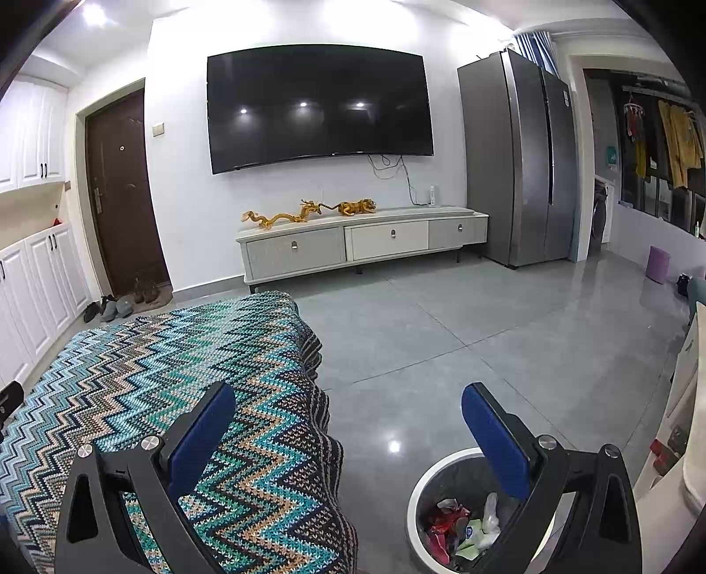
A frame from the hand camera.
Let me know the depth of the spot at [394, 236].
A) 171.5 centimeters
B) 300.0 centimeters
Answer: A
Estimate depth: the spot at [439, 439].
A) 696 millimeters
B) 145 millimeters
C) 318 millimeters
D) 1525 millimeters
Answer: A
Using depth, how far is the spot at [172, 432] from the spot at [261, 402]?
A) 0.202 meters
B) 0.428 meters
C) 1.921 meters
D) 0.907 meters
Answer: A
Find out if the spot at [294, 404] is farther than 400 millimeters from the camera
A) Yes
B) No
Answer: B
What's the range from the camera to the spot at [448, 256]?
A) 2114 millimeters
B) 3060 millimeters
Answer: A
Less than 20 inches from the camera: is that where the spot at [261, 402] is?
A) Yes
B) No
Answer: A
